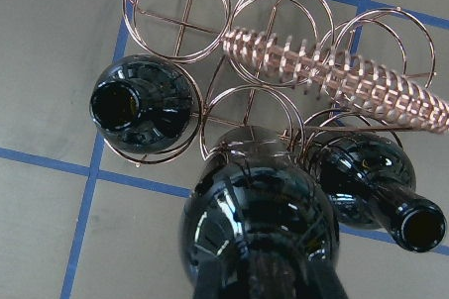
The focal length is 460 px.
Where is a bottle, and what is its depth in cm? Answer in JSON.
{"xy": [141, 104], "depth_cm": 22.8}
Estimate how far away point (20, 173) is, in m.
0.48
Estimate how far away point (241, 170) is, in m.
0.20
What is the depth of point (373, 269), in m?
0.50
